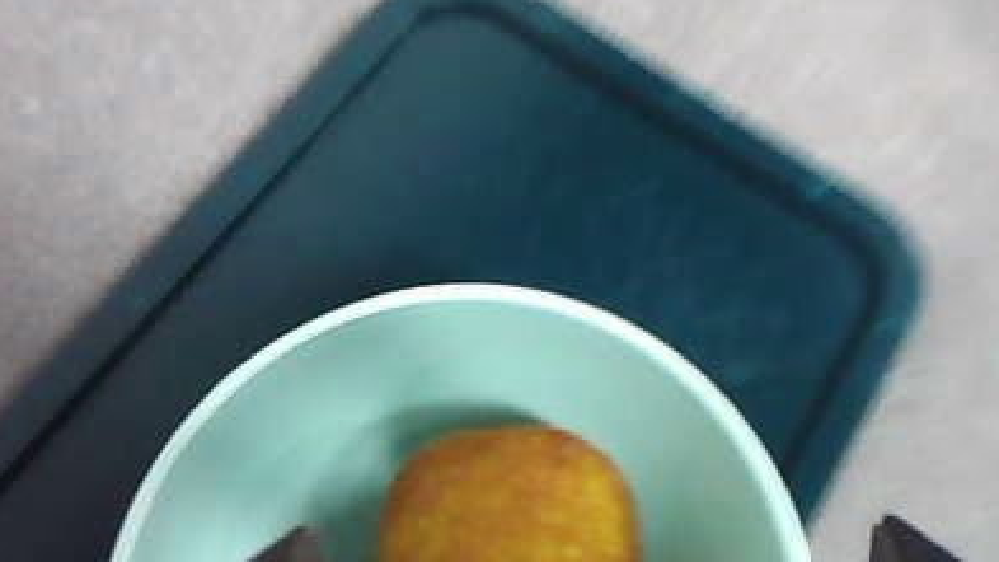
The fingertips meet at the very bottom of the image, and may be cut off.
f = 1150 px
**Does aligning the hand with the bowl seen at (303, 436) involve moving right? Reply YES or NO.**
NO

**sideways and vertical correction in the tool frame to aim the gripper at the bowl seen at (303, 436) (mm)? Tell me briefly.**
You'd move 61 mm left and 41 mm down.

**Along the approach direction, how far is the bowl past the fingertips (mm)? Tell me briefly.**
Estimated 103 mm.

